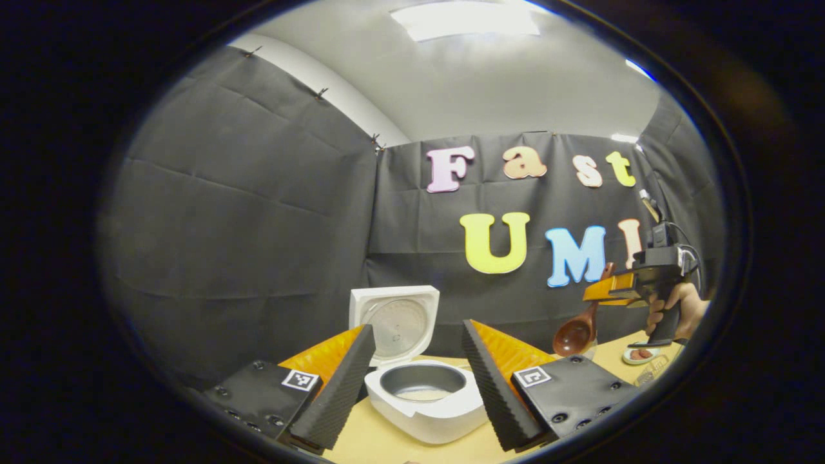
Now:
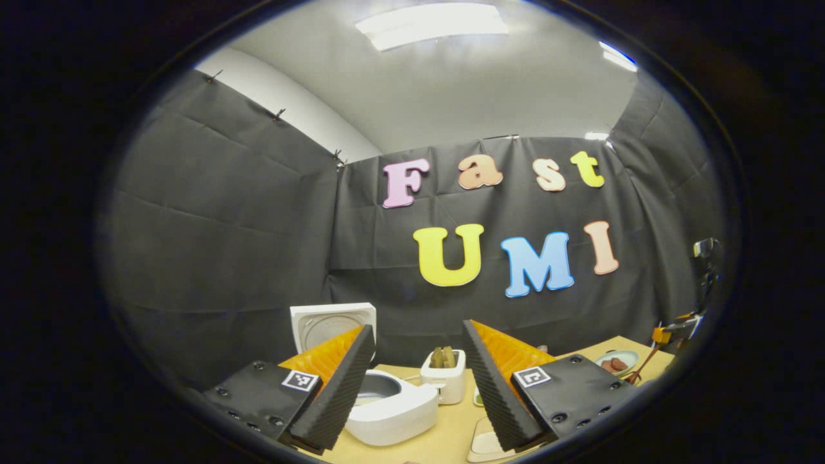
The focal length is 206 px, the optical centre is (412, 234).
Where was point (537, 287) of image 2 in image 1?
[576, 278]
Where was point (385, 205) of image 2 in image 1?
[430, 189]
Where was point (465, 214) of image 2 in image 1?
[511, 202]
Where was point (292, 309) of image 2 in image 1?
[355, 292]
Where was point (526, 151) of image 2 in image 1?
[566, 146]
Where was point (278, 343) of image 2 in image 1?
[309, 330]
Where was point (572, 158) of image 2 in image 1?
[607, 158]
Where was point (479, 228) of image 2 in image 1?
[526, 217]
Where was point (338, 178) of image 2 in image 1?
[377, 161]
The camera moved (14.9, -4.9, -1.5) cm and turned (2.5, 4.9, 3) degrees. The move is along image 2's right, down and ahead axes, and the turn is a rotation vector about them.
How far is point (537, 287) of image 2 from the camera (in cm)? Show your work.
Same point in image 1: (576, 278)
Lens distortion: too large to triangulate
Depth ≈ 82.4 cm
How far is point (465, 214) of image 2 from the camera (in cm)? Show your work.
Same point in image 1: (511, 202)
Lens distortion: too large to triangulate
Depth ≈ 103.5 cm
